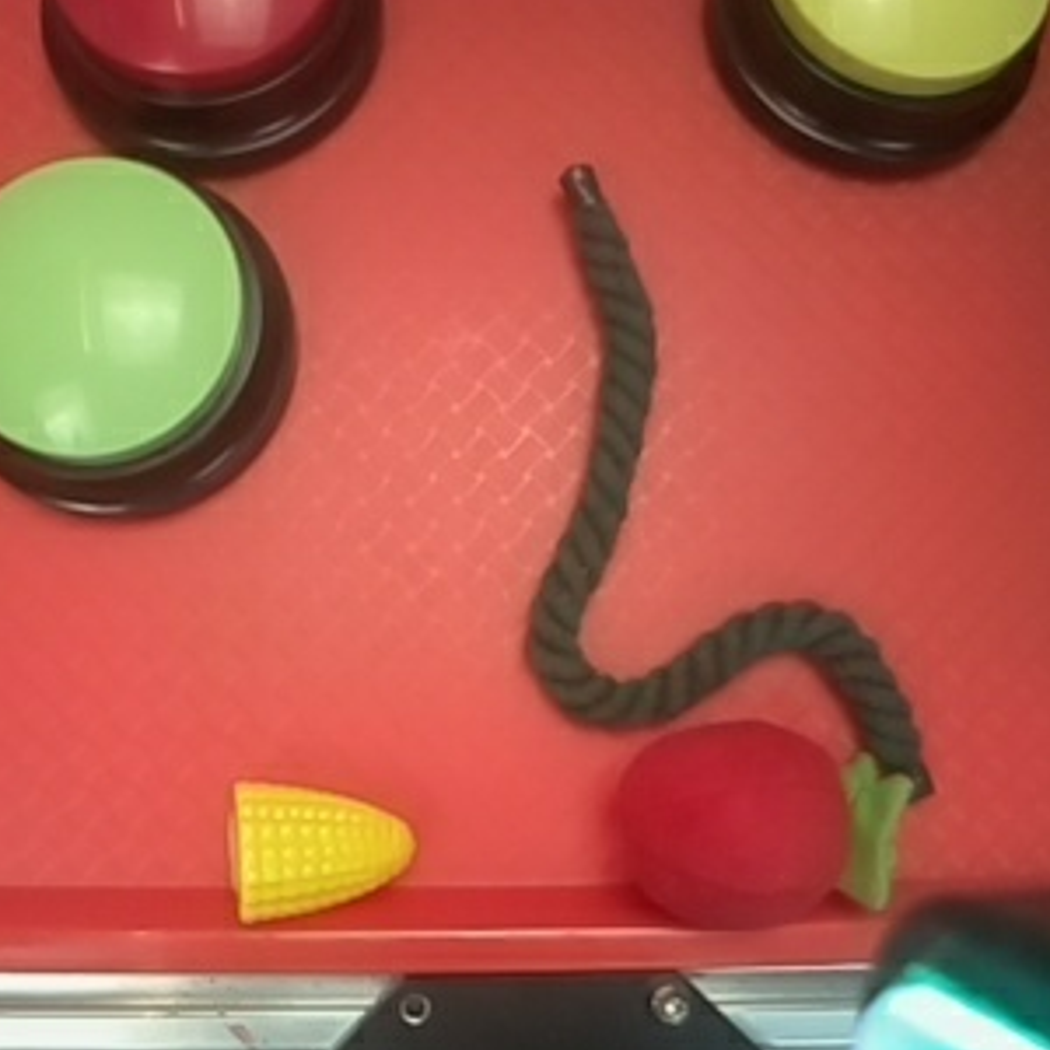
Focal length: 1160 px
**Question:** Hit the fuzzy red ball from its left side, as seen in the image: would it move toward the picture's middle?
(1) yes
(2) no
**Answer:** 2

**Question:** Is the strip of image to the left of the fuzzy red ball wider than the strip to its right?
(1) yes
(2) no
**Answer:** 1

